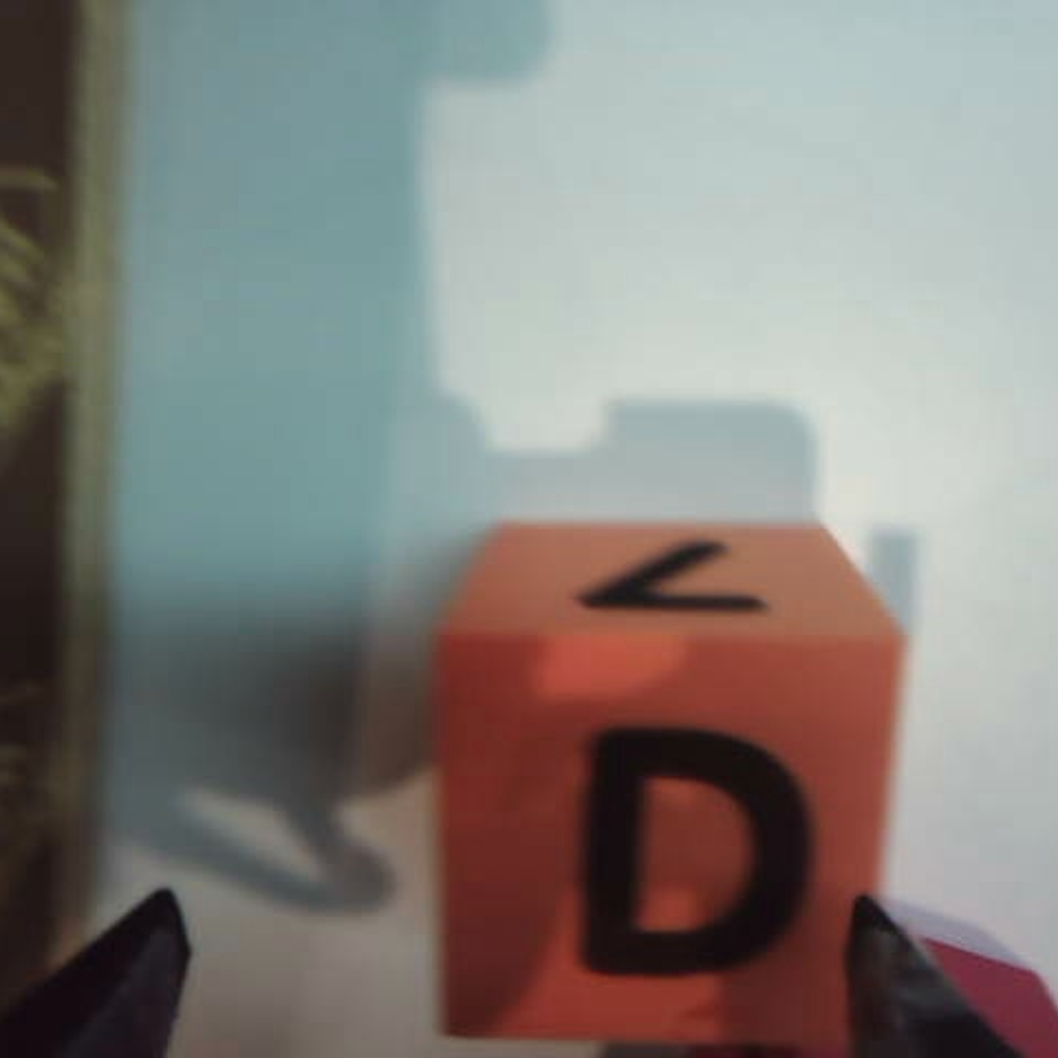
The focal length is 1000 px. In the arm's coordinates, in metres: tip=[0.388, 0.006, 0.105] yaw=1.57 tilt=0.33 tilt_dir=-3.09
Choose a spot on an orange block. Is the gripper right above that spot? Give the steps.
Orange block: pixel (668, 774)
Where the gripper would land: (529, 846)
Offset right in the image: about 0.015 m
Offset up in the image: about 0.010 m
Image right, in the arm's axes = (cos(yaw), sin(yaw)) = (cos(1.57), sin(1.57)) = (0.001, 1.000)
Image up, in the arm's axes = (-sin(yaw), cos(yaw)) = (-1.000, 0.001)
Move = offset right * image right + offset up * image up = 0.015 * (0.001, 1.000) + 0.010 * (-1.000, 0.001) = (-0.010, 0.015) m
Goal = tip + move = (0.388, 0.006) + (-0.010, 0.015) = (0.378, 0.021) m
Length of the move = sqrt((-0.010)^2 + 0.015^2) = 0.018 m
Lined up (within 0.02 m)? 0.018 < 0.02, so yes
